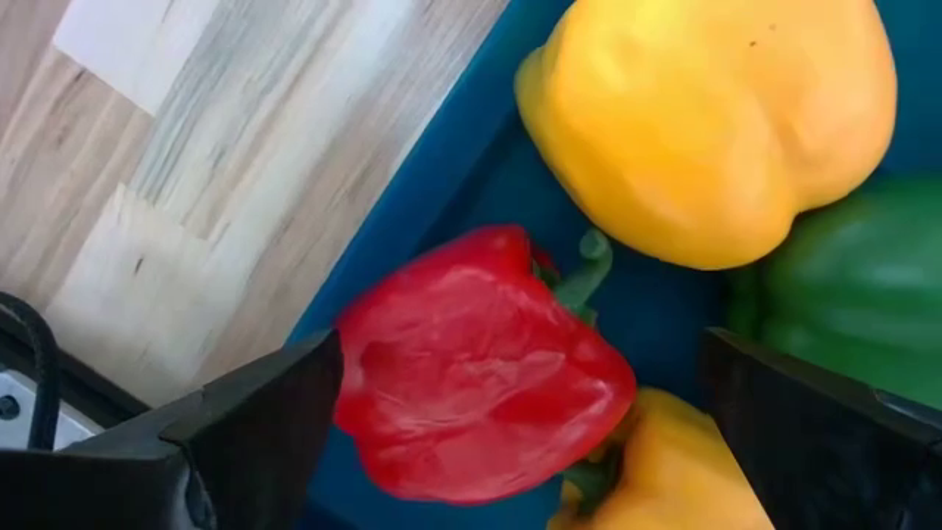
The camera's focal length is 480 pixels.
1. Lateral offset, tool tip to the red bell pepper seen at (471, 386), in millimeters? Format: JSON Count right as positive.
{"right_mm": -11}
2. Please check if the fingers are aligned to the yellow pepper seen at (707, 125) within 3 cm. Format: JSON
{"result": false}
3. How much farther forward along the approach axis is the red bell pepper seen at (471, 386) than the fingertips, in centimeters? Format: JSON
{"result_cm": 0.5}
